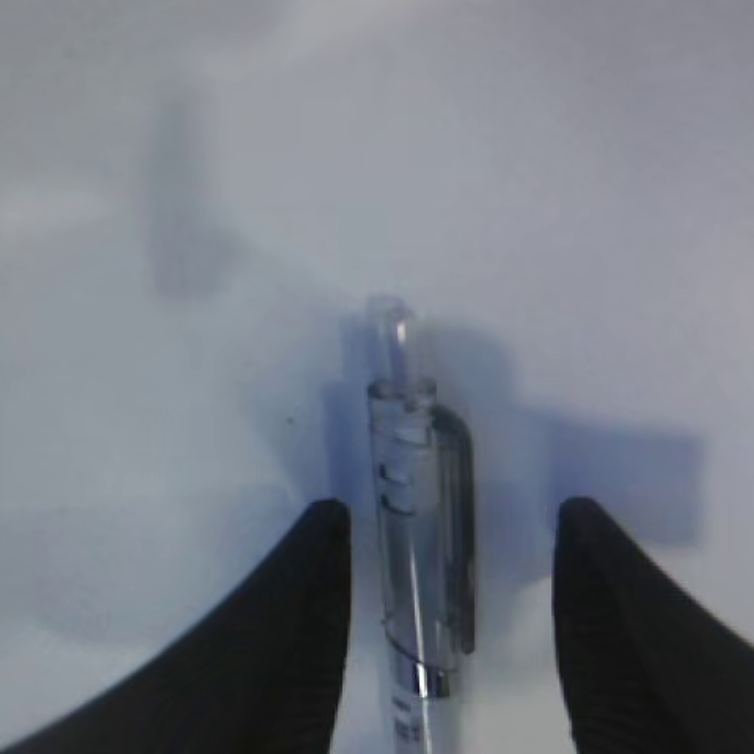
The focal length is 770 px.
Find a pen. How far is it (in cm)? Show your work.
Location: (421, 443)
Endpoints: (378, 529), (472, 523)
Span in pixels = √((472 - 378)² + (529 - 523)²) = 94 px
Real span ≈ 1.4 cm
Depth = focal length × real span / span in pixels = 770 × 1.4 / 94 = 11.5 cm
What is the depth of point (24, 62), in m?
0.106
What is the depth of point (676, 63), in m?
0.105
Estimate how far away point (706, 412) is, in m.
0.117
